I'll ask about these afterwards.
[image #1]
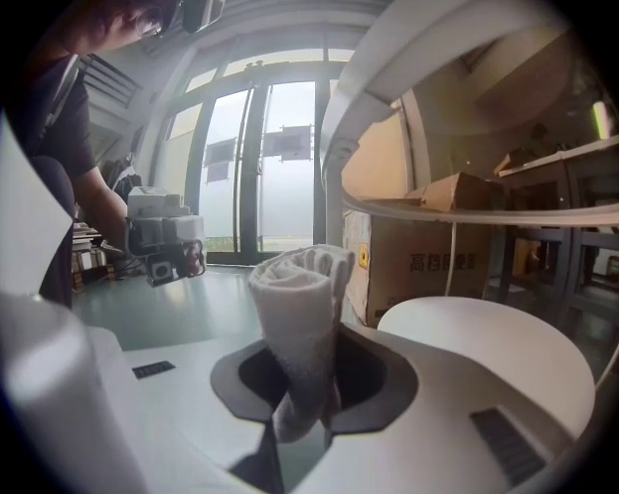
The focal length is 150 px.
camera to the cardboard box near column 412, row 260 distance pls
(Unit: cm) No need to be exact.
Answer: 49 cm
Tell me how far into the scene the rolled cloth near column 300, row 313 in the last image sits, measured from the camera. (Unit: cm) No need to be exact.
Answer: 7 cm
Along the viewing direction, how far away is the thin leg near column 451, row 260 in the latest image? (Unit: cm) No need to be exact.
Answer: 38 cm
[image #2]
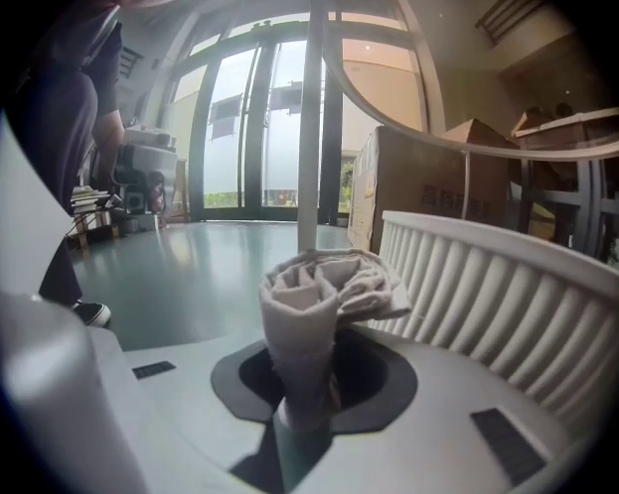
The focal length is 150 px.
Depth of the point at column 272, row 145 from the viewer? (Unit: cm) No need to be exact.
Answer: 135 cm
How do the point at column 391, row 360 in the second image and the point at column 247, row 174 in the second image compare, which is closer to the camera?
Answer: the point at column 391, row 360 in the second image
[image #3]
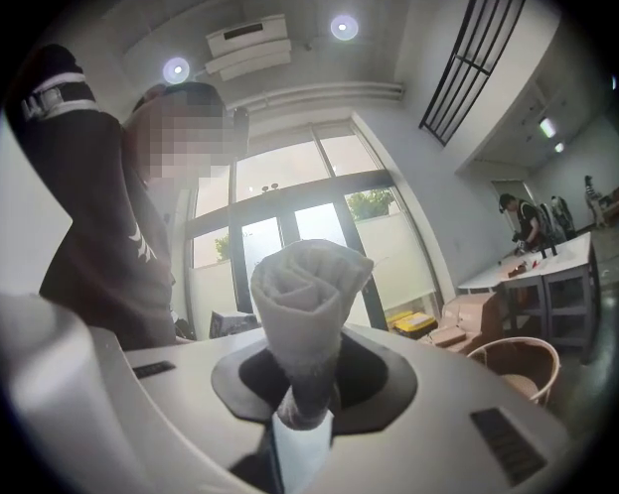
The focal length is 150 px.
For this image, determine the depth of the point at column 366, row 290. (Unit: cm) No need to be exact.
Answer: 175 cm
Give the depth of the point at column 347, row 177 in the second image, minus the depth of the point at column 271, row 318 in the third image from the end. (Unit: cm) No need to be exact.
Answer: 128 cm
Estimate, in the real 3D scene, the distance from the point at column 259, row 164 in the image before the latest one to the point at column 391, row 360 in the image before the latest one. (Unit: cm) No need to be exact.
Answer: 171 cm
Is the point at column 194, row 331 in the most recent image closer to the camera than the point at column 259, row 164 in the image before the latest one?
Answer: no
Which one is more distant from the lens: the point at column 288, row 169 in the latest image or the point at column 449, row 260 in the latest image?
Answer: the point at column 288, row 169 in the latest image
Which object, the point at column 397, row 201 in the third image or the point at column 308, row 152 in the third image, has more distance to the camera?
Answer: the point at column 308, row 152 in the third image
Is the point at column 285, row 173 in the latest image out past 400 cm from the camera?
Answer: no
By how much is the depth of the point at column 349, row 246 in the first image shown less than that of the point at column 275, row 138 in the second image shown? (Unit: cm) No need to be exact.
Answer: 52 cm
